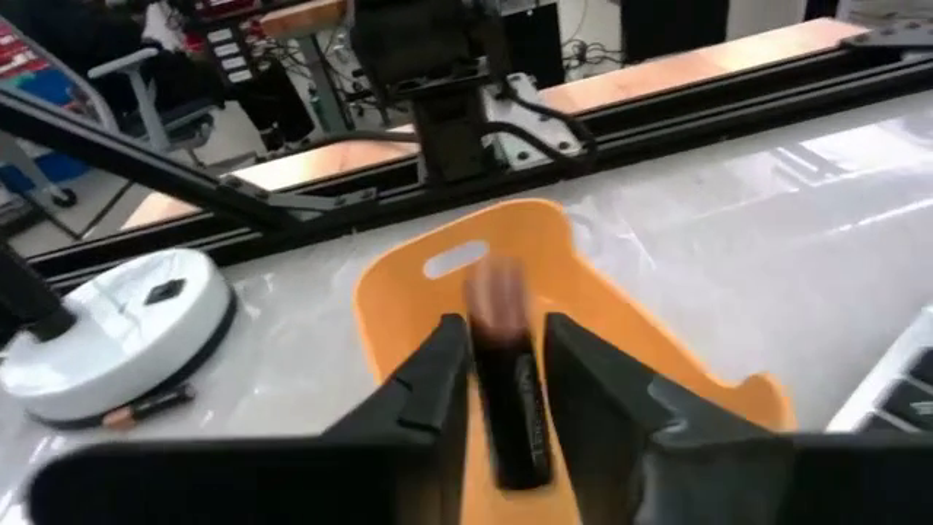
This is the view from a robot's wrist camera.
Query: From this camera angle, which side of the white disc should you search to find the Duracell battery @ (493, 290): right or left?
Result: Right.
Query: If the camera may only move in a straight line, which of the Duracell battery @ (493, 290) or the white disc is the shorter trip to bump?
Result: The Duracell battery.
Query: Were both items moved onto the same ray from the camera without changing their distances, which would be the occluded one, the Duracell battery @ (493, 290) or the white disc?
Result: The white disc.
Query: If the Duracell battery @ (493, 290) were moved slightly leftward in the frame, would it get farther from the white disc in the image?
Result: No.
